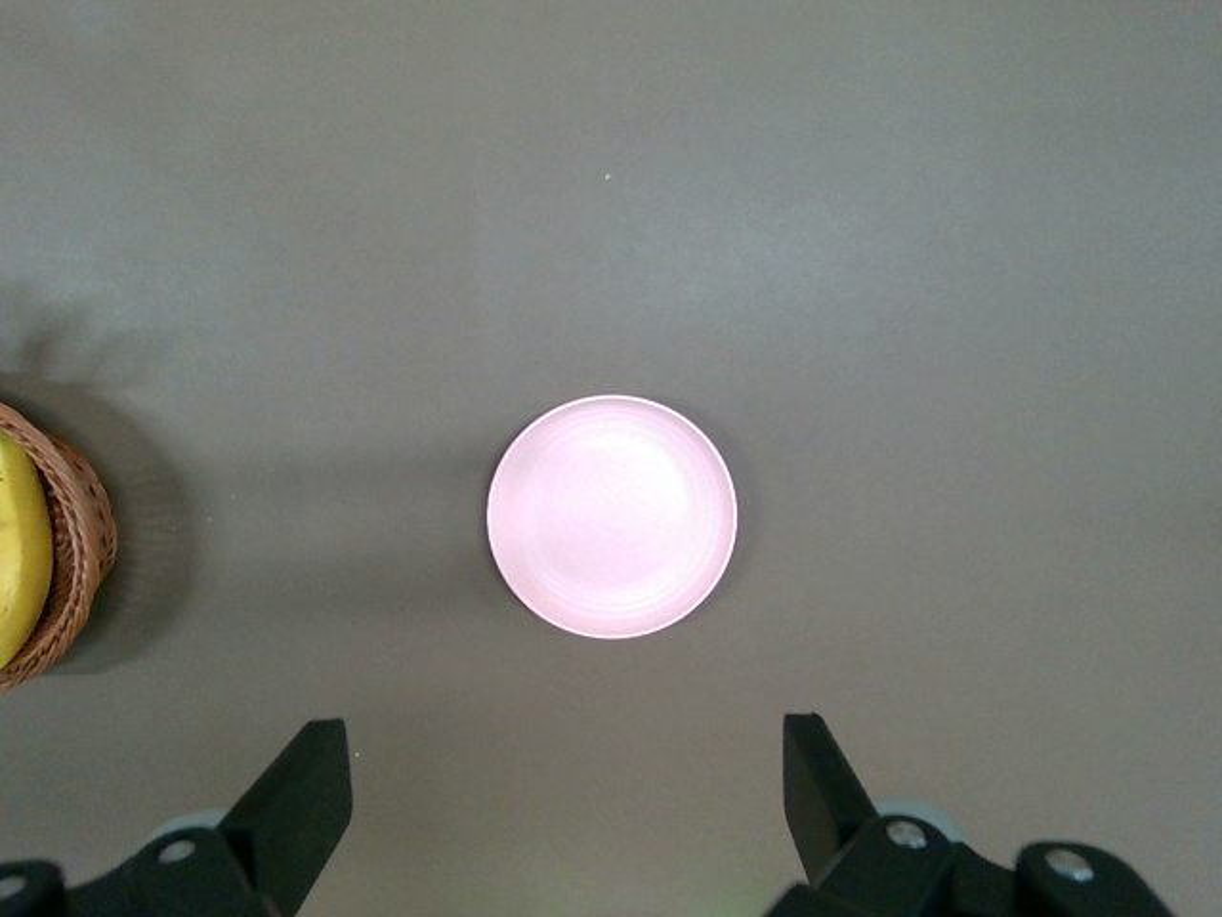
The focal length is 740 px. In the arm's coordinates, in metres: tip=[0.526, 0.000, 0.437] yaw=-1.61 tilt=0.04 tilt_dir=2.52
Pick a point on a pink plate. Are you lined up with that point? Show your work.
Pink plate: pixel (611, 518)
Going straight down, the gripper lands at: (607, 457)
Offset right in the image ≈ 0.003 m
Offset up in the image ≈ -0.050 m
Image right, in the arm's axes = (cos(yaw), sin(yaw)) = (cos(-1.61), sin(-1.61)) = (-0.039, -0.999)
Image up, in the arm's axes = (-sin(yaw), cos(yaw)) = (0.999, -0.039)
Move = offset right · image right + offset up · image up = 0.003 · (-0.039, -0.999) + (-0.050) · (0.999, -0.039) = (-0.050, -0.001) m
New position = tip + move = (0.526, 0.000) + (-0.050, -0.001) = (0.476, -0.001) m
Distance to move = √((-0.050)² + (-0.001)²) = 0.050 m
Lined up (within 0.02 m)? 0.050 ≥ 0.02, so no
